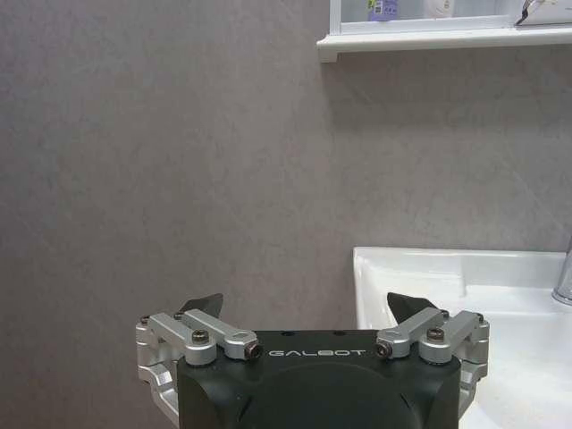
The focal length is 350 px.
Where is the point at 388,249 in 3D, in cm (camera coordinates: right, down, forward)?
(20.9, 6.3, 72.5)

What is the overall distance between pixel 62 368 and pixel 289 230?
744mm

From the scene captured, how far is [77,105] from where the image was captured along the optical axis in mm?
746

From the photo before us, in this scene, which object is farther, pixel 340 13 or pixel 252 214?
pixel 252 214

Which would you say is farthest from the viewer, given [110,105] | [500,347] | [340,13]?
[110,105]

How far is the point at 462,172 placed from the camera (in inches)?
26.66

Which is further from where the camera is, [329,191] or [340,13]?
[329,191]

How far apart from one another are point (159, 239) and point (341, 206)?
0.415 metres

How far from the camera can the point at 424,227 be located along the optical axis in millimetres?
715

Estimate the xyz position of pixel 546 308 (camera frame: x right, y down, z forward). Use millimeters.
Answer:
(463, 160, 622)

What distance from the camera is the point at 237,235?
774mm

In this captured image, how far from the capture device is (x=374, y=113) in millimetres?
671

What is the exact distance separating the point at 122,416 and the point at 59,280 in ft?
1.382

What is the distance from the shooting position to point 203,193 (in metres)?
0.759

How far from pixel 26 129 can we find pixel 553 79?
1060mm

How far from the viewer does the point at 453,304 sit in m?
0.649

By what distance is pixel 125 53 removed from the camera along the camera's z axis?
2.310 feet

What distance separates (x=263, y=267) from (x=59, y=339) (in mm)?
597

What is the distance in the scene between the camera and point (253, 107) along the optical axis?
699mm

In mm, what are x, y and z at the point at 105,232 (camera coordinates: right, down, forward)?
(-420, 32, 815)

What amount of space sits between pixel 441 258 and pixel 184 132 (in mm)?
581

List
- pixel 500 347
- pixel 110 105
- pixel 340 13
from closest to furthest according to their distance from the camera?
pixel 340 13, pixel 500 347, pixel 110 105

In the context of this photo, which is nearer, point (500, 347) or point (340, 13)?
point (340, 13)
